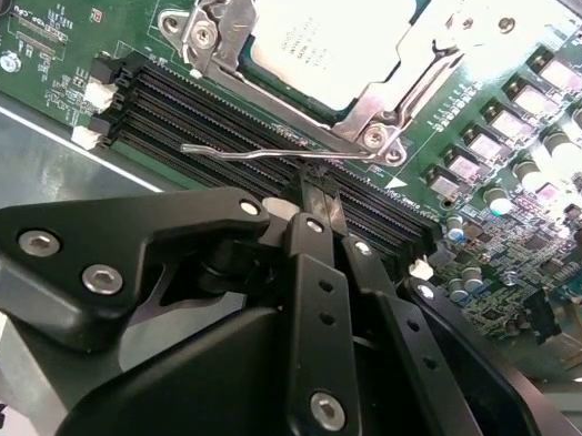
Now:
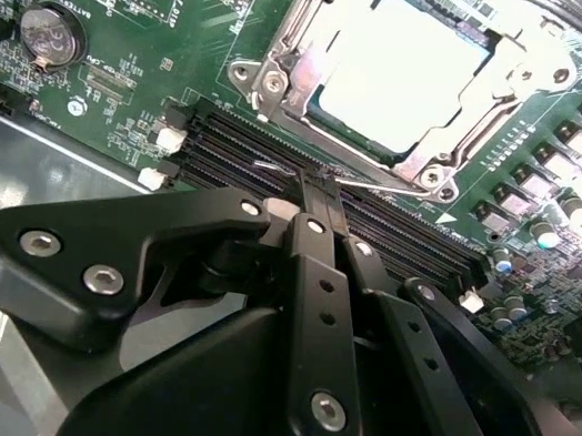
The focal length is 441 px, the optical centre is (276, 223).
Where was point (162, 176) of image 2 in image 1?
[96, 135]
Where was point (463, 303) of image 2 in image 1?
[413, 271]
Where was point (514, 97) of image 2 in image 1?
[457, 48]
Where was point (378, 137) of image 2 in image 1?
[315, 92]
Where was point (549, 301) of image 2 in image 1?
[507, 272]
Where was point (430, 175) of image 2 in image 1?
[374, 136]
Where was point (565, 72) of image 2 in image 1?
[511, 21]
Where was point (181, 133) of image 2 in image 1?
[110, 89]
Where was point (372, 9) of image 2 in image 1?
out of view
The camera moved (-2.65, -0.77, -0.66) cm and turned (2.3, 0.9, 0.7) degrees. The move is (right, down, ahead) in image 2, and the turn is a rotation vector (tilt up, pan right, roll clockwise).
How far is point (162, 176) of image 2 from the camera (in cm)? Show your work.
Match in image 1: (96, 135)
Lens distortion: small
Without the rotation = (96, 135) rotated by (-2.3, -0.9, -0.7) degrees = (88, 155)
Disparity in x = 88 - 162 = -74 px
Pixels from centre = 88 - 276 = -188 px
Depth = (focal length * move right - pixels from centre * move ahead) / disparity = (441 * (-2.65) - (-188) * (-0.66)) / (-74) = (-1168.65 - 124.08) / (-74) = -1292.73 / (-74) = 17.5 cm
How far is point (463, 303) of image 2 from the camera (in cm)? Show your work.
Match in image 1: (413, 271)
Lens distortion: small
Without the rotation = (413, 271) rotated by (-2.3, -0.9, -0.7) degrees = (407, 287)
Disparity in x = 407 - 463 = -56 px
Pixels from centre = 407 - 276 = 131 px
Depth = (focal length * move right - pixels from centre * move ahead) / disparity = (441 * (-2.65) - 131 * (-0.66)) / (-56) = (-1168.65 - (-86.46)) / (-56) = -1082.19 / (-56) = 19.3 cm
